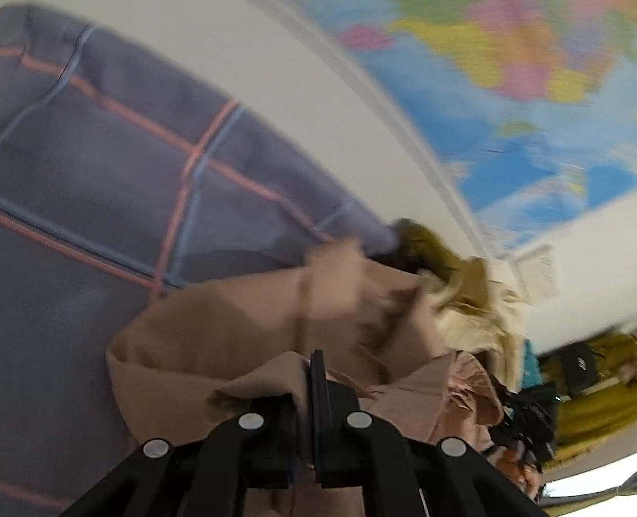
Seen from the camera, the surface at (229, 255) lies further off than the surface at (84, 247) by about 0.09 metres.
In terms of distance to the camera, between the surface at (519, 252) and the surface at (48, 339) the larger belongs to the surface at (519, 252).
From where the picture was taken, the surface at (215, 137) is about 0.26 metres away.
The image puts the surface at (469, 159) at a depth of 0.31 metres.
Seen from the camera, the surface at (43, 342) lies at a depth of 0.11 metres.
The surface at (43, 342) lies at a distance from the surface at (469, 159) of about 0.41 metres.
